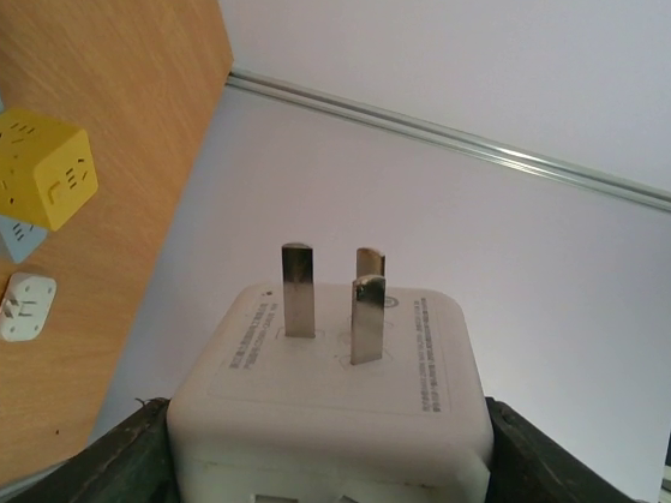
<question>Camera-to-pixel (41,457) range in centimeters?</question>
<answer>57.1 centimeters</answer>
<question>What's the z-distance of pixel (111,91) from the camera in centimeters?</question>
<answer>50.4 centimeters</answer>
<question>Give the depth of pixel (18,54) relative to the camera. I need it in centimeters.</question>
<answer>36.8 centimeters</answer>
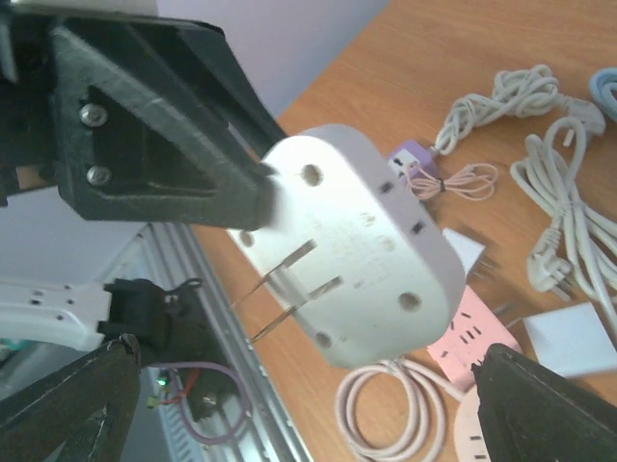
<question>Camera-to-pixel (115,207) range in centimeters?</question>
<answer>12.8 centimeters</answer>
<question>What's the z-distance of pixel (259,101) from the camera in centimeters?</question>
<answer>12.8 centimeters</answer>
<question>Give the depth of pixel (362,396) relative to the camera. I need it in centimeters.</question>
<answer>38.0 centimeters</answer>
